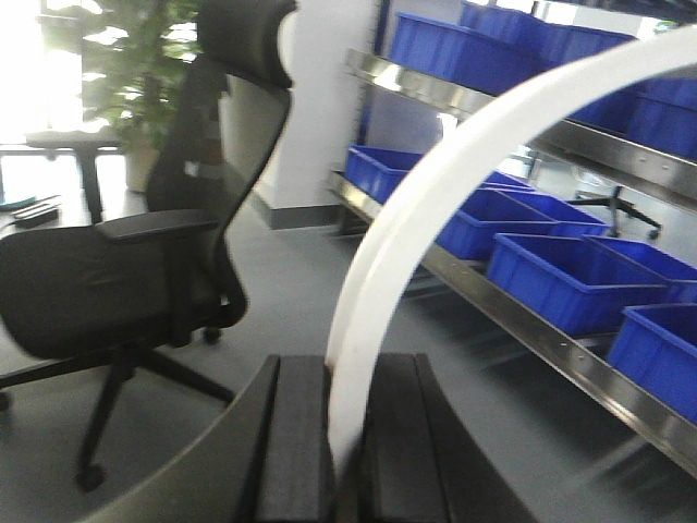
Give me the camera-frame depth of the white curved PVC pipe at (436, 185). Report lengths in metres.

Approximately 0.09 m.

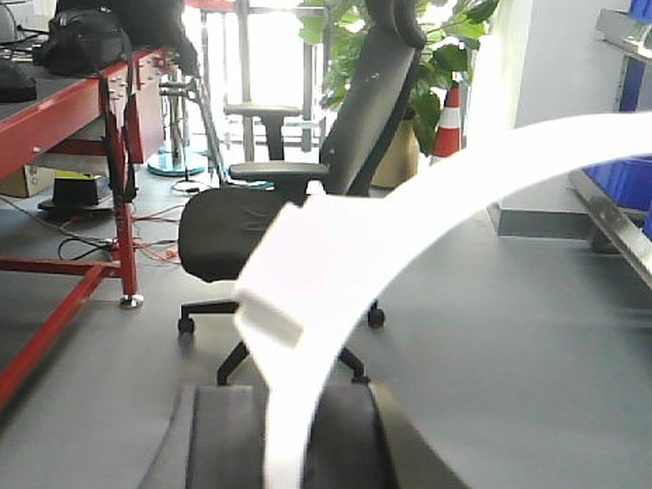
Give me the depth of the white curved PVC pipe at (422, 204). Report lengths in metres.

Approximately 0.09 m.

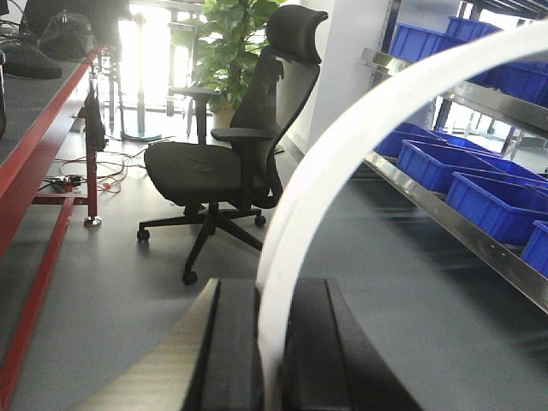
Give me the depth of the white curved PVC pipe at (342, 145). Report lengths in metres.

Approximately 0.09 m.

